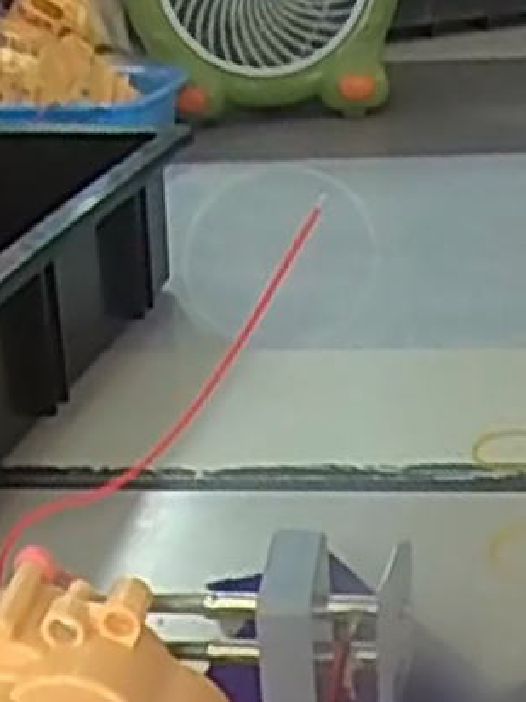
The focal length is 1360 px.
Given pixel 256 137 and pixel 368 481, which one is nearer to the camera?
pixel 368 481

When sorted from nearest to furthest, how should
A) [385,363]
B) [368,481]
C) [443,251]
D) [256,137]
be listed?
1. [368,481]
2. [385,363]
3. [443,251]
4. [256,137]

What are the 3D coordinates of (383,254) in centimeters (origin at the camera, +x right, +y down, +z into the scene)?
(7.7, -6.1, 86.8)

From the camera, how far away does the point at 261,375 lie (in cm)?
71.8

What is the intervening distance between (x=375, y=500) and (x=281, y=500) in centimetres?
3.9

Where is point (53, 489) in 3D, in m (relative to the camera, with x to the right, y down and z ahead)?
(-0.092, 0.061, 0.598)

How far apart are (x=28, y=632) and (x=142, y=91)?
0.951 metres

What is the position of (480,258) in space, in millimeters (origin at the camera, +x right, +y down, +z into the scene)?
(136, -58, 852)

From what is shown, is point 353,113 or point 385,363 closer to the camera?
point 385,363

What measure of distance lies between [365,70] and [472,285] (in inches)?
16.99

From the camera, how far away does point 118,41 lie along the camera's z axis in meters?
1.522

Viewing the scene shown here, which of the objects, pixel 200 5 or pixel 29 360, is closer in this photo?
pixel 29 360

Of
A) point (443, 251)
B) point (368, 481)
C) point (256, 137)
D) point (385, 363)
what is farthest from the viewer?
point (256, 137)

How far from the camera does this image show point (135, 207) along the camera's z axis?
2.385ft

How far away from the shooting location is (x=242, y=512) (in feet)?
1.848

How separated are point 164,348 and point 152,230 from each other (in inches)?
2.66

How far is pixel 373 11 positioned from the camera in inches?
48.22

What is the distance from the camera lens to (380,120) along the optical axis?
1197 millimetres

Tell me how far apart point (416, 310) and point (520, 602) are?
32.6 centimetres

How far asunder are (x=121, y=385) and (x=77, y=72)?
0.448 metres

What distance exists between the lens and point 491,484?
0.573 metres

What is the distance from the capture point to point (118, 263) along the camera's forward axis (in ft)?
2.406

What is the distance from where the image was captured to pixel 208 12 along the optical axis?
1.228 meters
